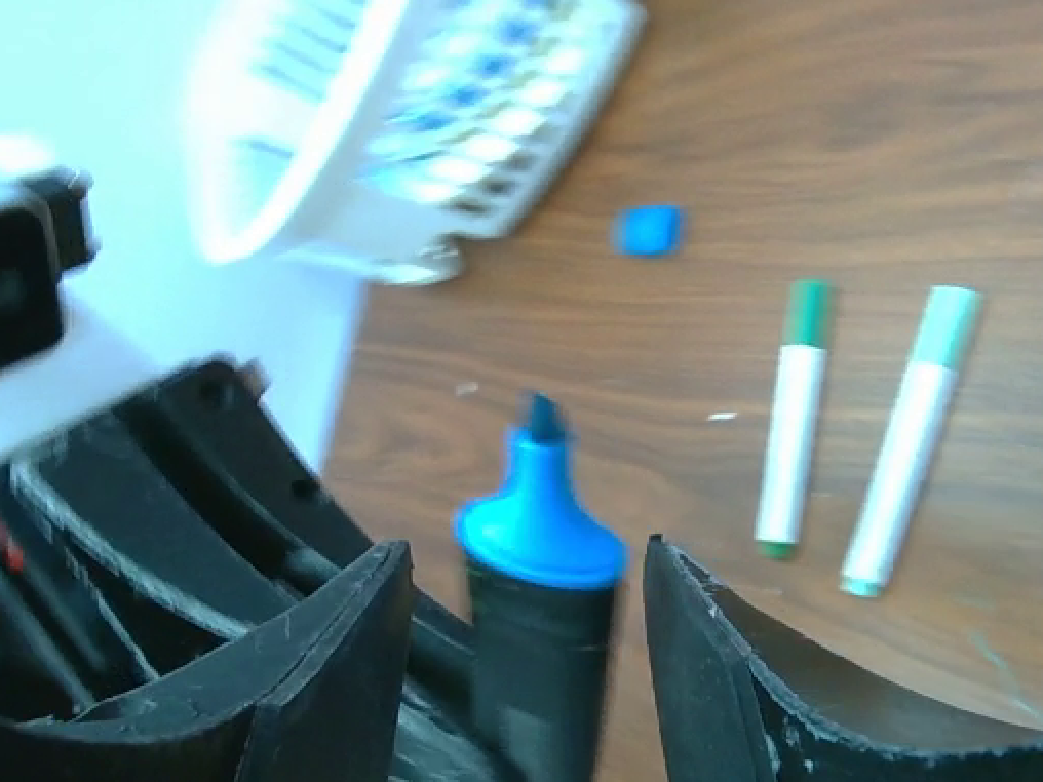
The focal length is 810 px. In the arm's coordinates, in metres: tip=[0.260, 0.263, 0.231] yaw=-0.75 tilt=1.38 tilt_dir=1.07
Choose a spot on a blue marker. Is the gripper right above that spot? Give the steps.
Blue marker: pixel (545, 565)
Spot straight below the gripper: (1026, 656)
Error right in the image ≈ 0.023 m, after correcting for the viewing angle (in raw pixels, the point is left of the landing spot)
Error up in the image ≈ -0.009 m, after correcting for the viewing angle (in raw pixels, the point is above the landing spot)
Image right, in the arm's axes = (cos(yaw), sin(yaw)) = (cos(-0.75), sin(-0.75)) = (0.732, -0.682)
Image up, in the arm's axes = (-sin(yaw), cos(yaw)) = (0.682, 0.732)
Move = error right × image right + error up × image up = 0.023 × (0.732, -0.682) + (-0.009) × (0.682, 0.732) = (0.011, -0.022) m
Goal = tip + move = (0.260, 0.263) + (0.011, -0.022) = (0.271, 0.241) m
Distance to move = √(0.011² + (-0.022)²) = 0.025 m
Lined up (within 0.02 m)? 0.025 ≥ 0.02, so no
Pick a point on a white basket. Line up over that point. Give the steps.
White basket: pixel (389, 107)
Spot straight below the gripper: (1026, 656)
Error right in the image ≈ -0.196 m
Error up in the image ≈ 0.300 m
Image right, in the arm's axes = (cos(yaw), sin(yaw)) = (cos(-0.75), sin(-0.75)) = (0.732, -0.682)
Image up, in the arm's axes = (-sin(yaw), cos(yaw)) = (0.682, 0.732)
Move = error right × image right + error up × image up = -0.196 × (0.732, -0.682) + 0.300 × (0.682, 0.732) = (0.061, 0.353) m
Goal = tip + move = (0.260, 0.263) + (0.061, 0.353) = (0.321, 0.616) m
Distance to move = √(0.061² + 0.353²) = 0.358 m
Lined up already (within 0.02 m)? 0.358 ≥ 0.02, so no
